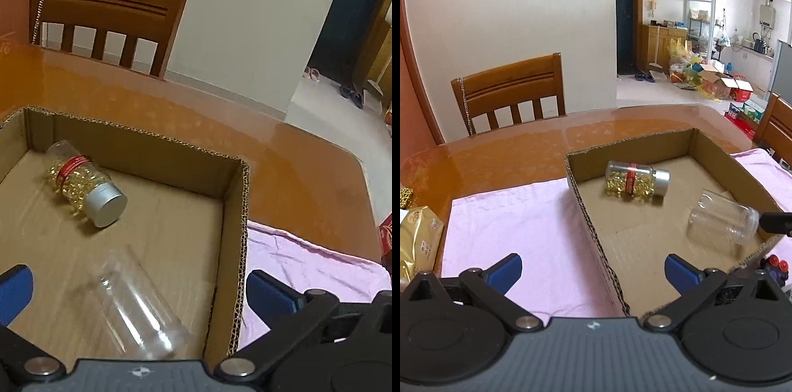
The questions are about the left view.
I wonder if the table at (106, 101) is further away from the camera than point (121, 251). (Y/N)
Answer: Y
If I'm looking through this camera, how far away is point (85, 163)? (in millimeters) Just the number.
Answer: 300
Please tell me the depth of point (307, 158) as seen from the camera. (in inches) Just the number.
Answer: 20.8
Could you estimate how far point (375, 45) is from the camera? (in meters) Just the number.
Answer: 2.957
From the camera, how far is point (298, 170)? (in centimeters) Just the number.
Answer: 49.4
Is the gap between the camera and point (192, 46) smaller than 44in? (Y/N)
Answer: N
